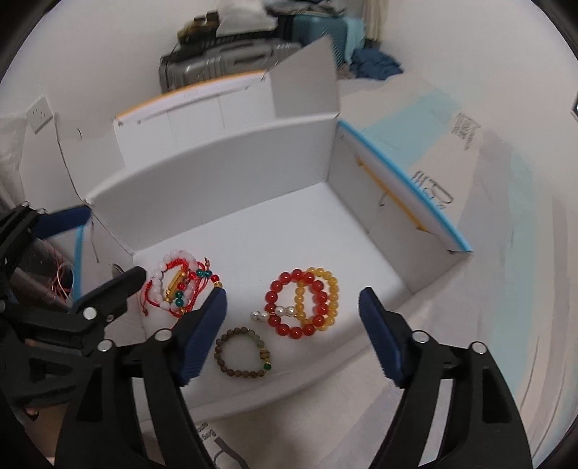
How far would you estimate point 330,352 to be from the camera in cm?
21.6

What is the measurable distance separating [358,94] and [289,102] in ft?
1.293

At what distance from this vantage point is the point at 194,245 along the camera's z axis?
0.916 feet

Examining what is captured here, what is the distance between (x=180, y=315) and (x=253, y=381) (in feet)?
0.368

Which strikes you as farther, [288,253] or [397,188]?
[288,253]

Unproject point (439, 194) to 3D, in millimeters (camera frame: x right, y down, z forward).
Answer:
(301, -84, 388)

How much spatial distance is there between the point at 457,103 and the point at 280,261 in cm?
102.2

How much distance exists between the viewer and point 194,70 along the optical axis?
405 mm

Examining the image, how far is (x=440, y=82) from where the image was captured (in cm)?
67.3

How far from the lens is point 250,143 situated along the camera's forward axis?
238 mm

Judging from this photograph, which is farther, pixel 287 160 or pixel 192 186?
pixel 287 160

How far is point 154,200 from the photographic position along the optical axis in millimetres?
225

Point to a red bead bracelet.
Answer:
(296, 303)

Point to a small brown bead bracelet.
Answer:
[244, 352]

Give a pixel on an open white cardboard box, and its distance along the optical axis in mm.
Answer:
[253, 224], 304 mm

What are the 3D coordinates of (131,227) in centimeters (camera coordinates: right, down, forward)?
(-21.2, -1.0, 23.1)

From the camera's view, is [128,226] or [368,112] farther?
[368,112]

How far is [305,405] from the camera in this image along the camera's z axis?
0.185 m

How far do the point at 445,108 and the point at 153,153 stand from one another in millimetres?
979

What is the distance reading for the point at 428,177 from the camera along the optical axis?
1.364 feet
